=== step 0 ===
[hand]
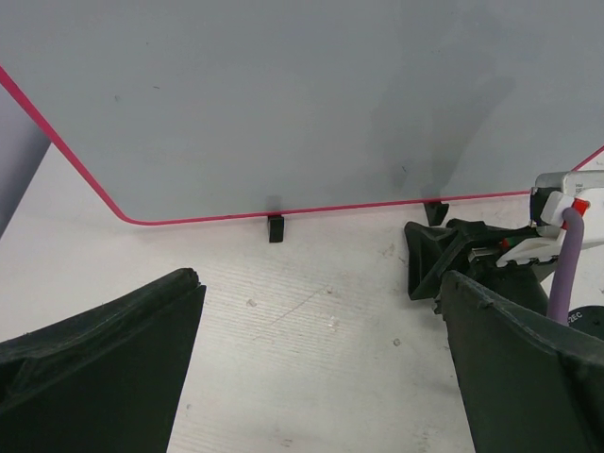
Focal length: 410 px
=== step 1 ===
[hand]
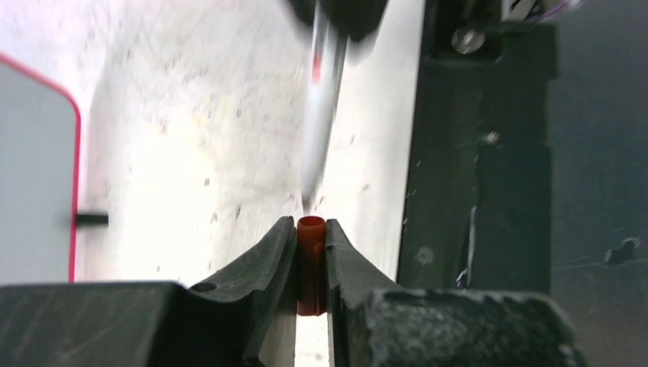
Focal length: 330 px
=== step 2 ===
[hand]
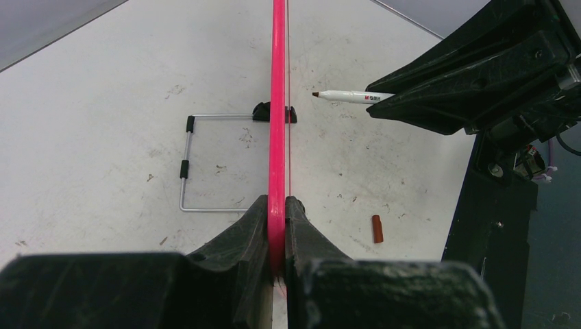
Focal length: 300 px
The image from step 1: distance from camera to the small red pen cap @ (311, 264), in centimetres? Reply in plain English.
The small red pen cap @ (311, 264) appears at a camera distance of 12 centimeters.
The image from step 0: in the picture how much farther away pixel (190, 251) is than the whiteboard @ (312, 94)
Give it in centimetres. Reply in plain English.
Relative to the camera, pixel (190, 251) is deeper than the whiteboard @ (312, 94) by 15 centimeters.
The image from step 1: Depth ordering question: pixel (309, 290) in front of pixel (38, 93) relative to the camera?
Yes.
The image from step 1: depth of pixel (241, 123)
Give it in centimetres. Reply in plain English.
Relative to the camera, pixel (241, 123) sits at a depth of 34 centimeters.
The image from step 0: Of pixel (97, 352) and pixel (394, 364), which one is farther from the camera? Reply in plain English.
Of pixel (394, 364) and pixel (97, 352), the one farther from the camera is pixel (394, 364).
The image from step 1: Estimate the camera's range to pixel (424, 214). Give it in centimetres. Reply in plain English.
Along the camera's viewing axis, pixel (424, 214) is 31 centimeters out.
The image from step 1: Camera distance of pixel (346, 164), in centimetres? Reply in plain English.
Judging by eye, pixel (346, 164) is 32 centimeters from the camera.
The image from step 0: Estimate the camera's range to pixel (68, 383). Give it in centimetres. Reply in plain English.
The distance from the camera to pixel (68, 383) is 8 centimeters.
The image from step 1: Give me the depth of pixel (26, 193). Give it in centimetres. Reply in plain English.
From the lens, pixel (26, 193) is about 27 centimeters away.
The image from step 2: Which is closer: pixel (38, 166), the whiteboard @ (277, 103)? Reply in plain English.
The nearer to the camera, of pixel (38, 166) and the whiteboard @ (277, 103), is the whiteboard @ (277, 103).
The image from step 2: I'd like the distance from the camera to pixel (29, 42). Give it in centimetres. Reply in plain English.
The photo places pixel (29, 42) at a depth of 48 centimeters.
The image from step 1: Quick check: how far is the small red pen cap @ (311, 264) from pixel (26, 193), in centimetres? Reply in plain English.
The actual distance between the small red pen cap @ (311, 264) and pixel (26, 193) is close to 28 centimeters.
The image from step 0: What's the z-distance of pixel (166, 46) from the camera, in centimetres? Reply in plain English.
The distance from the camera to pixel (166, 46) is 20 centimeters.
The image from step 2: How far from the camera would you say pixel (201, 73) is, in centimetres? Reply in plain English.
Pixel (201, 73) sits 51 centimeters from the camera.
